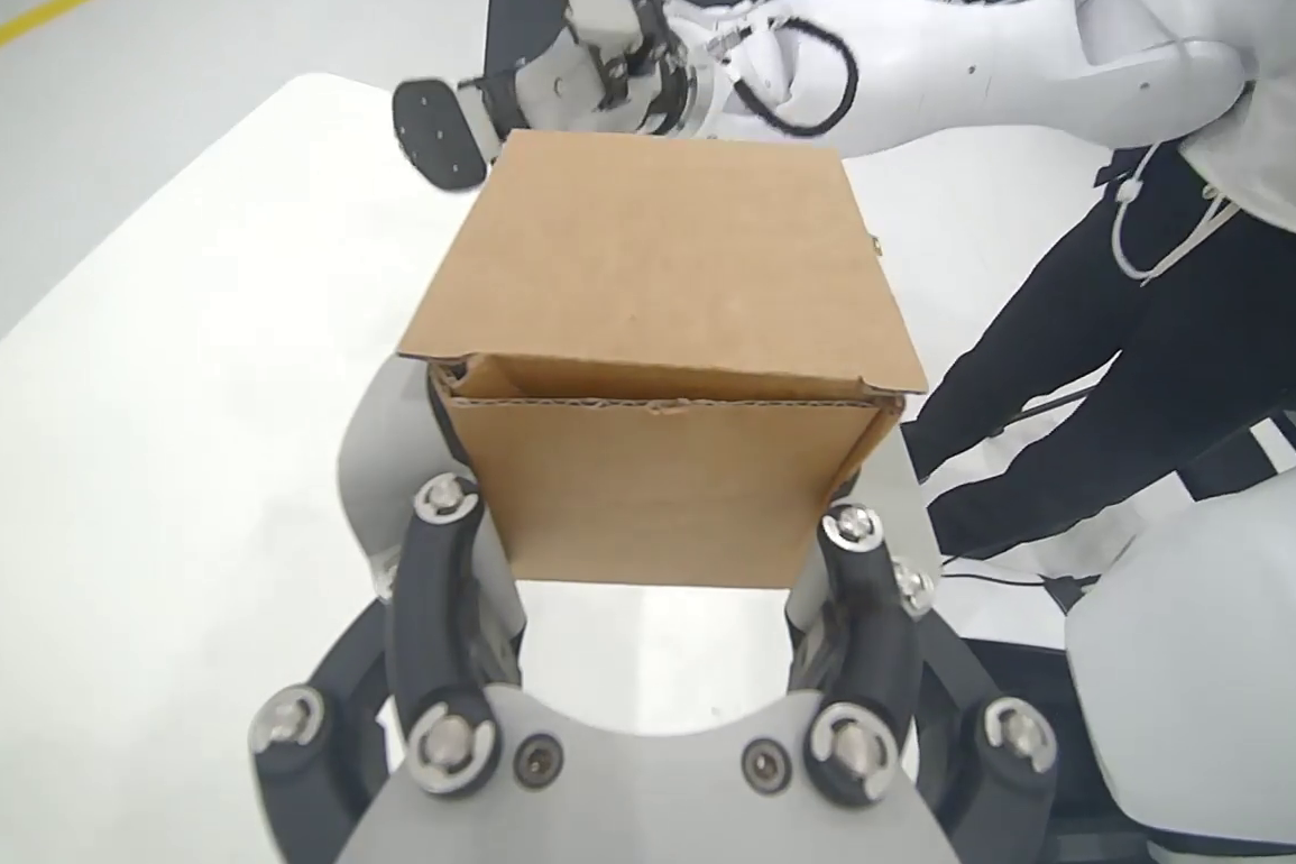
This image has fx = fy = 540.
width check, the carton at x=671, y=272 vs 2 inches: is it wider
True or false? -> True
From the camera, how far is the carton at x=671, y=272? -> The carton at x=671, y=272 sits about 4.0 inches away.
